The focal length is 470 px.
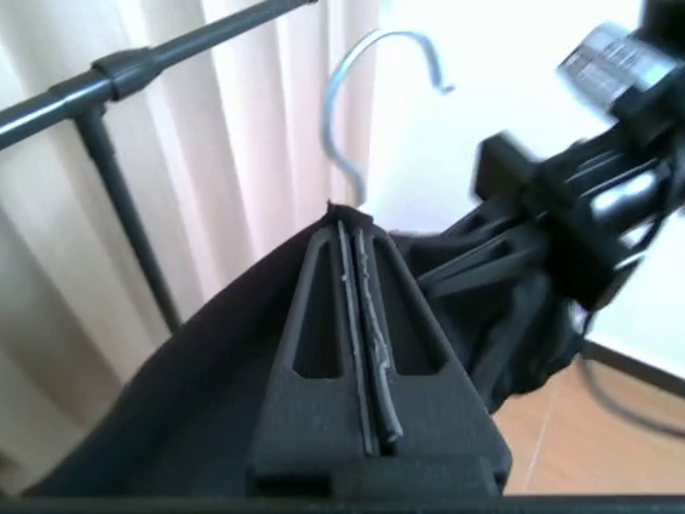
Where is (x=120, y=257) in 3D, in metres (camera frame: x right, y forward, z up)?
(-0.385, 0.772, -0.001)

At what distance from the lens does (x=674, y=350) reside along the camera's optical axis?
1.363m

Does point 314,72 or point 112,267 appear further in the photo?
point 314,72

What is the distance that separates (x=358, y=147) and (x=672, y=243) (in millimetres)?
857

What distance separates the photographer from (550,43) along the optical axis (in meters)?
1.085

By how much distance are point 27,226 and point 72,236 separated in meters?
0.080

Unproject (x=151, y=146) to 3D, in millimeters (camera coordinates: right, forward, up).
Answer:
(-297, 697, 172)

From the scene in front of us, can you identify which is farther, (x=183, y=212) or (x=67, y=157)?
(x=183, y=212)

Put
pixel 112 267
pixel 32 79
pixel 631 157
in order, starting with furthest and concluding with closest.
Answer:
pixel 112 267 > pixel 32 79 > pixel 631 157

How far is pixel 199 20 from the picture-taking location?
0.676 metres

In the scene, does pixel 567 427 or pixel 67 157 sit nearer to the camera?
pixel 67 157

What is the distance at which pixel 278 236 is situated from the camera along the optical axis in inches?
45.69

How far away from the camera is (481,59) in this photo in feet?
3.867

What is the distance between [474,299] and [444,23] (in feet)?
3.714

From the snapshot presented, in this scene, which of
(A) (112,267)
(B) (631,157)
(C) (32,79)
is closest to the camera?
(B) (631,157)

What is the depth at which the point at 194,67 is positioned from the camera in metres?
0.696

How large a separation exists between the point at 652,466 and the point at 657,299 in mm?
455

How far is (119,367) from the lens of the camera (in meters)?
0.818

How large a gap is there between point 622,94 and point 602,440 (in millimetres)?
1394

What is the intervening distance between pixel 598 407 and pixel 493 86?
3.242 ft

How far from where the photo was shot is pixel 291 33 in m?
0.851

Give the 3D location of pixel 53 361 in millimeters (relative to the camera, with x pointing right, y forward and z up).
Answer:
(-474, 720, -172)

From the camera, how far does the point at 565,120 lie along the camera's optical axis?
1.165m
